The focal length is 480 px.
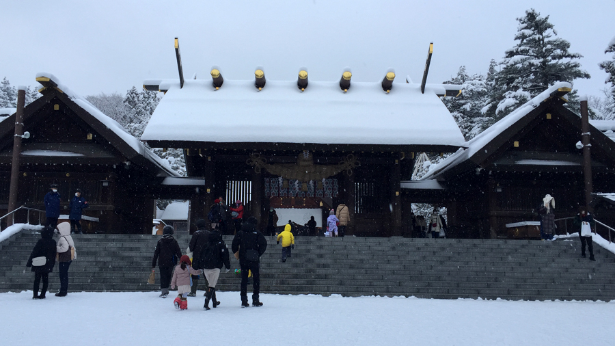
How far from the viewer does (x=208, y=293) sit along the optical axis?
7309 mm

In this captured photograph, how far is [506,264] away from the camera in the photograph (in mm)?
11266

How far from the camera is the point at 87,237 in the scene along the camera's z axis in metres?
12.2

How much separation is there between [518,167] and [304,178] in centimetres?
737

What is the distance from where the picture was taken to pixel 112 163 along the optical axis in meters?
16.0

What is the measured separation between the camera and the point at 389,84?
18625 millimetres

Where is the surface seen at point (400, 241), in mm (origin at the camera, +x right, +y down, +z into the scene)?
(2448, 1802, 12508)

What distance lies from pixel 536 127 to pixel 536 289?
8576 millimetres

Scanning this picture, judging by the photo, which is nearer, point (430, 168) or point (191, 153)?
point (191, 153)

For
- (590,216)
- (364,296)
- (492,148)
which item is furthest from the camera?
(492,148)

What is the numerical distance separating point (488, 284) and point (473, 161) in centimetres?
637

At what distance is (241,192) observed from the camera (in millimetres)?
18047

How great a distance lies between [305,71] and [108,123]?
7327mm

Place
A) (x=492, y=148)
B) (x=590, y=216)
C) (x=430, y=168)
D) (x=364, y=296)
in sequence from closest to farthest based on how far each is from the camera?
(x=364, y=296)
(x=590, y=216)
(x=492, y=148)
(x=430, y=168)

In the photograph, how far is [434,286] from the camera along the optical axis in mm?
10133

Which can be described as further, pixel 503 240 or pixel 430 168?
pixel 430 168

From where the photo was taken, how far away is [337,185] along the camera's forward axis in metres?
17.8

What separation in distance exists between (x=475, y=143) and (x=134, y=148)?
470 inches

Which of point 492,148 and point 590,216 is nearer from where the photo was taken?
point 590,216

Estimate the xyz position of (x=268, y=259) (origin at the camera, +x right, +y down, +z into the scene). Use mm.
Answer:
(-918, 2020, 11141)

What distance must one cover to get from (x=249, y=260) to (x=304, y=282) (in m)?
2.78

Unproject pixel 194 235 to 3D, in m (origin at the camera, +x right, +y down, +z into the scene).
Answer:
(-1.90, 1.05, 8.02)

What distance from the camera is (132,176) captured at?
59.9ft
